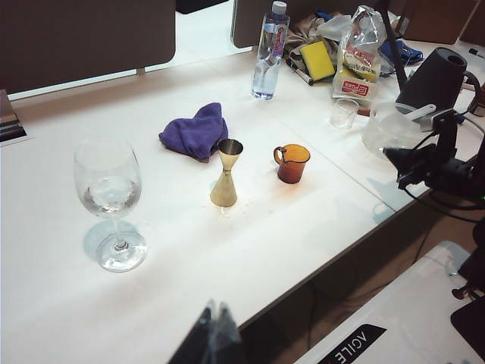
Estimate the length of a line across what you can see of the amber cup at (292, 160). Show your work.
Actual size: about 7.9 cm
Endpoints: (292, 144), (292, 183)
Size in the image = 183 - 144 = 39 px
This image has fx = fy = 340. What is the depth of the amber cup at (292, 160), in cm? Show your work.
Depth = focal length * actual size / size in the image = 340 * 7.9 / 39 = 68.9 cm
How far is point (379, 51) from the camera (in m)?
1.11
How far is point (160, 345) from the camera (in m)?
0.46
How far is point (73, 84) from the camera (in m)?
0.87
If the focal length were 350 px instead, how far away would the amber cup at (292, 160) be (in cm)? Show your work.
Depth = focal length * actual size / size in the image = 350 * 7.9 / 39 = 70.9 cm
